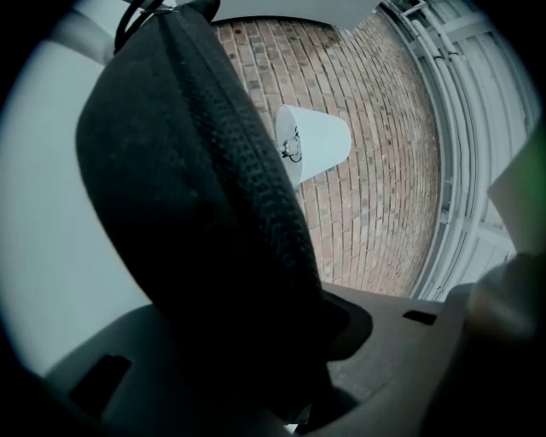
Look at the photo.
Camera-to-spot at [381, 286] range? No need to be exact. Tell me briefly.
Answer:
It's 33 inches away.
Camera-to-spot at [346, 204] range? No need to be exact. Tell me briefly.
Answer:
It's 22 inches away.
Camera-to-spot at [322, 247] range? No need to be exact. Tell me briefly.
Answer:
It's 23 inches away.
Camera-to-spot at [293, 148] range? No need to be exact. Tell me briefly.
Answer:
It's 13 inches away.
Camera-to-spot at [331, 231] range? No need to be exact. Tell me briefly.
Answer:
It's 23 inches away.
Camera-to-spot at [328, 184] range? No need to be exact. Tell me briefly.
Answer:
It's 20 inches away.
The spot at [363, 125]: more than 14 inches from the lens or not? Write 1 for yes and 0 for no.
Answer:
1
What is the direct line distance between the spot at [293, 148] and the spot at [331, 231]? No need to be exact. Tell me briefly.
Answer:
16 inches
